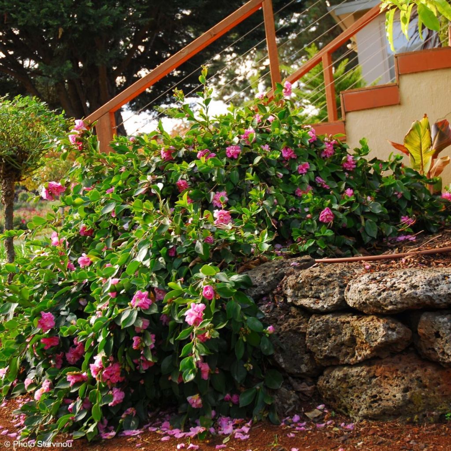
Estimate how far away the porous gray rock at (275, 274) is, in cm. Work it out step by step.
Edge pixels: (249, 293), (312, 258)
Actual span ≈ 34.0 cm
Span in the image = sqrt((312 - 249)^2 + (293 - 258)^2) = 72 px
Focal length ≈ 530 px
Distance = focal length * actual span / span in the image = 530 * 34.0 / 72 = 250.3 cm
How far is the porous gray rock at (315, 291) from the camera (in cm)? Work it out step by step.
Edge pixels: (282, 290), (357, 270)
Actual span ≈ 33.5 cm
Span in the image = sqrt((357 - 282)^2 + (290 - 270)^2) = 78 px
Distance = focal length * actual span / span in the image = 530 * 33.5 / 78 = 227.6 cm
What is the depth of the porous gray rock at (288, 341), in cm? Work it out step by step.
Edge pixels: (286, 307), (299, 376)
Actual span ≈ 30.6 cm
Span in the image = sqrt((299 - 286)^2 + (376 - 307)^2) = 70 px
Distance = focal length * actual span / span in the image = 530 * 30.6 / 70 = 231.7 cm
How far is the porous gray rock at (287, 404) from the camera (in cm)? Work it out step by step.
Edge pixels: (282, 387), (282, 418)
Actual span ≈ 13.3 cm
Span in the image = 418 - 387 = 31 px
Distance = focal length * actual span / span in the image = 530 * 13.3 / 31 = 227.4 cm
